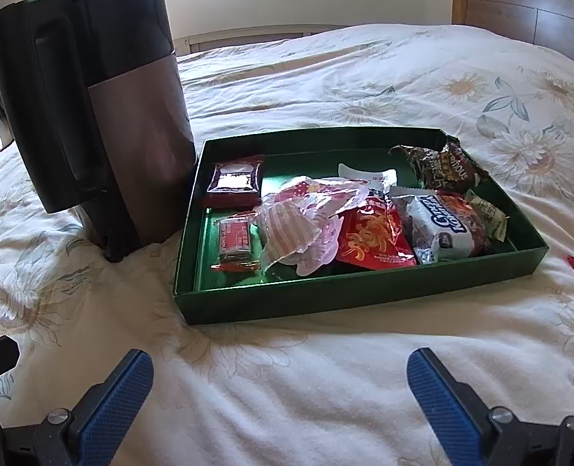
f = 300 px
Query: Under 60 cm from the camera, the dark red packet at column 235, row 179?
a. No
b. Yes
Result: b.
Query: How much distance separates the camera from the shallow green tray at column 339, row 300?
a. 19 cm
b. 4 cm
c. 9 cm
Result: a.
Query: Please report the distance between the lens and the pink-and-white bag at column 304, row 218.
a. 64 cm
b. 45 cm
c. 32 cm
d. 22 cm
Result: d.
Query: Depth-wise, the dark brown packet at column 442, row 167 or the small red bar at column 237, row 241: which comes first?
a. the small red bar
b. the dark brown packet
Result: a.
